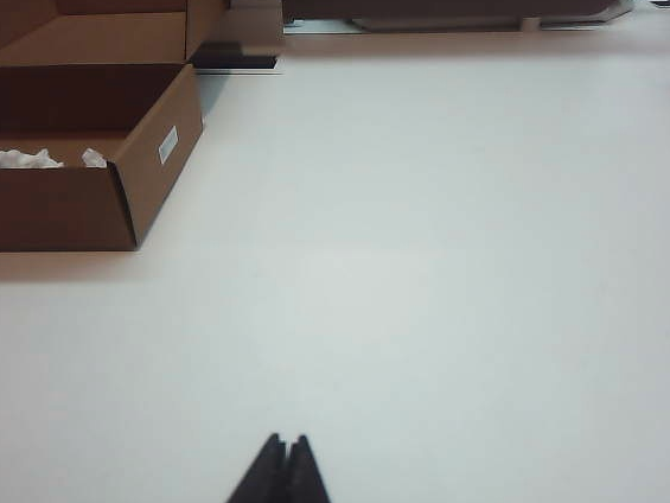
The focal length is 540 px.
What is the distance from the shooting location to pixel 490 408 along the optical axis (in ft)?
0.810

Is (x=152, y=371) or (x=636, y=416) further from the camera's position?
(x=152, y=371)

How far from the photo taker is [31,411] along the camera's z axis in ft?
0.836

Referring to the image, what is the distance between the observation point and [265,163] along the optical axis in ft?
1.452

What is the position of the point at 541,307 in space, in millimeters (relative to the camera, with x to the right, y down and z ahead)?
(114, 31, 298)

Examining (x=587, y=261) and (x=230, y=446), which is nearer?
(x=230, y=446)

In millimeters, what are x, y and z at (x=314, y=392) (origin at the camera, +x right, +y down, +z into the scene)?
(-10, 67, 258)

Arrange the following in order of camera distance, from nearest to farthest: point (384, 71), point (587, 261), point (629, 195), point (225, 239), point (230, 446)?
point (230, 446) < point (587, 261) < point (225, 239) < point (629, 195) < point (384, 71)

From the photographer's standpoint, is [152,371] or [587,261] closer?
[152,371]

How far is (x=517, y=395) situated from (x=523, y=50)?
51.8 centimetres

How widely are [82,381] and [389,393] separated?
0.493 ft

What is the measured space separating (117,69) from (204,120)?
0.085 m

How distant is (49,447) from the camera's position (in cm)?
23.9

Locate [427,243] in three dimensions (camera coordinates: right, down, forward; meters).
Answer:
(0.060, -0.005, 0.348)

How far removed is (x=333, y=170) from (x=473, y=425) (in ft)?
0.803

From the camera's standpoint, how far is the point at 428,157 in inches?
17.35

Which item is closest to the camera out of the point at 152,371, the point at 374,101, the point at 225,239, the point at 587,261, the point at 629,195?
the point at 152,371

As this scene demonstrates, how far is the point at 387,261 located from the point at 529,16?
0.516 m

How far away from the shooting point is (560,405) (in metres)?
0.247

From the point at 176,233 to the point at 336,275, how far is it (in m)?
0.119

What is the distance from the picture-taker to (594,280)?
1.029ft

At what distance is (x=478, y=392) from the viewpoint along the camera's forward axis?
0.834ft

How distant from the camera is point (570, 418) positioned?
0.242 m
